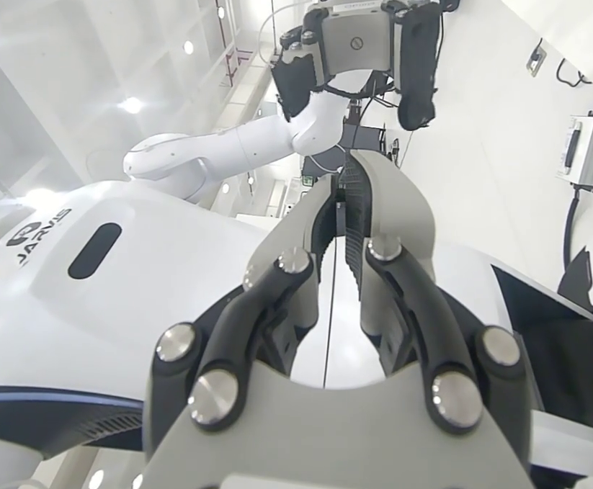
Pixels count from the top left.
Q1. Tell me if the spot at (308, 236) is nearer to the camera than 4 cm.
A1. No.

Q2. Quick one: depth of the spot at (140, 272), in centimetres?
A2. I'd say 39.6 cm.

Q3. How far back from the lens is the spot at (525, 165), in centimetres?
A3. Estimated at 141.3 cm.

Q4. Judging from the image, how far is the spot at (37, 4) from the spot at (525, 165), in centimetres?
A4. I'd say 556.5 cm.

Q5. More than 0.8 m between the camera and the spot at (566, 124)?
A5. Yes.

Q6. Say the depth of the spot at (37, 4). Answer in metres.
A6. 3.824 m, roughly.

